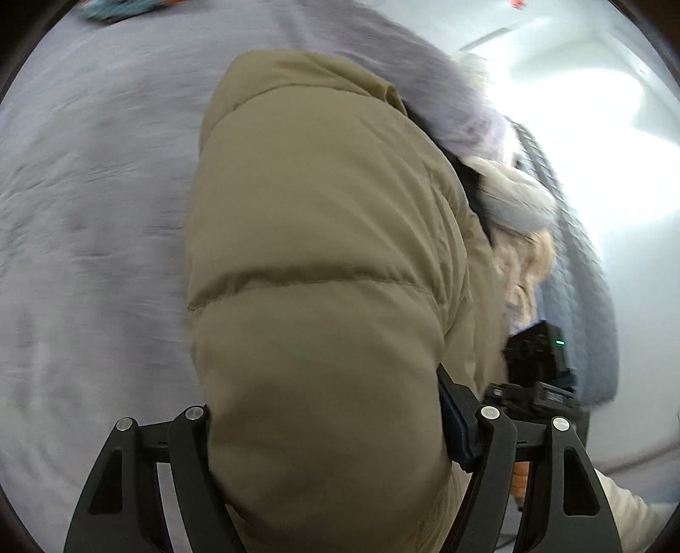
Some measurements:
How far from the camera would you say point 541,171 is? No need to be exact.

around 1048 mm

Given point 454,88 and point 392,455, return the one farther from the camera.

point 454,88

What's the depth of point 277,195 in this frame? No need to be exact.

around 80 mm

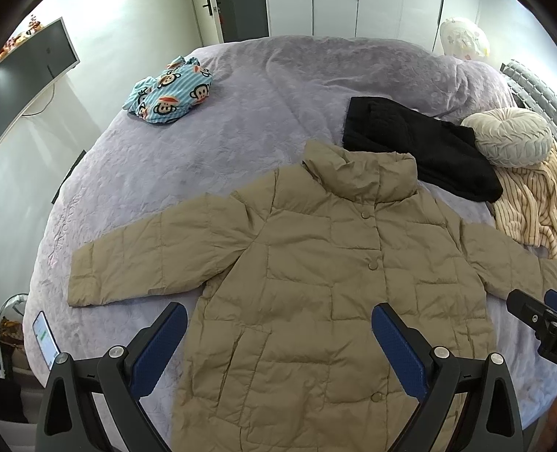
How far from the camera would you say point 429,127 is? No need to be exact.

around 507 mm

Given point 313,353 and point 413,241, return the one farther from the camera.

point 413,241

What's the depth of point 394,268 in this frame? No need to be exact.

around 354 mm

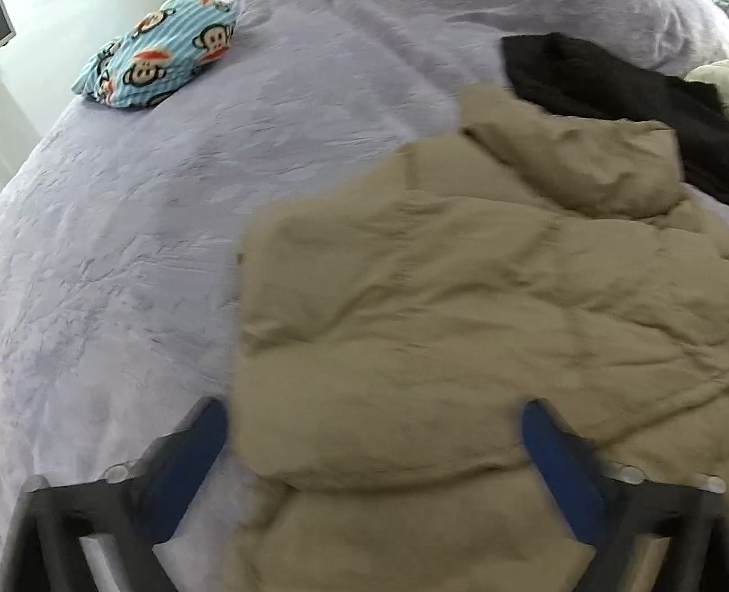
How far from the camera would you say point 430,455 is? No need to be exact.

around 153 mm

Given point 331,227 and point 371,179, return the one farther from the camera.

point 371,179

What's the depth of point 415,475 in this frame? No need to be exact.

around 152 mm

